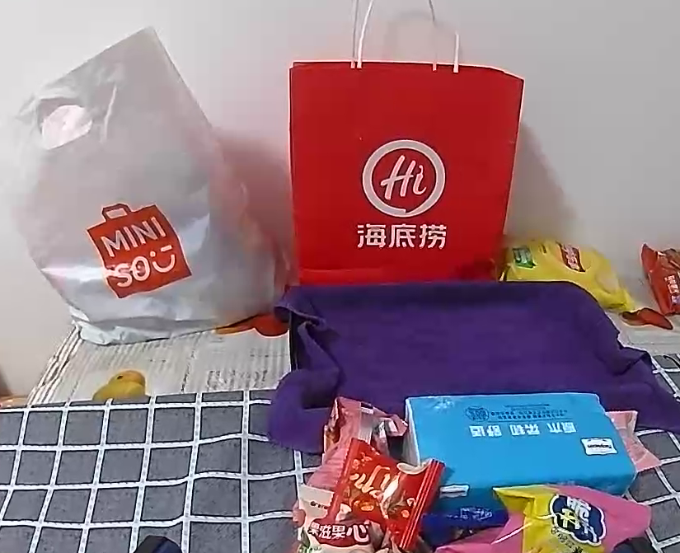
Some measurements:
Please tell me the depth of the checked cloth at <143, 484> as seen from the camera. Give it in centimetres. 34.5
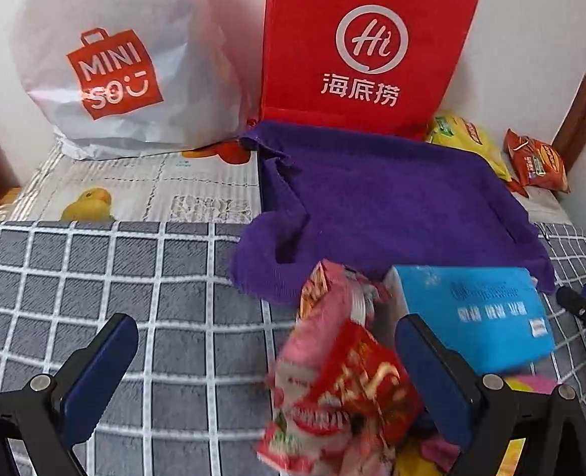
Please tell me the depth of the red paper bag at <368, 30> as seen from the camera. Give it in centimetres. 27.0
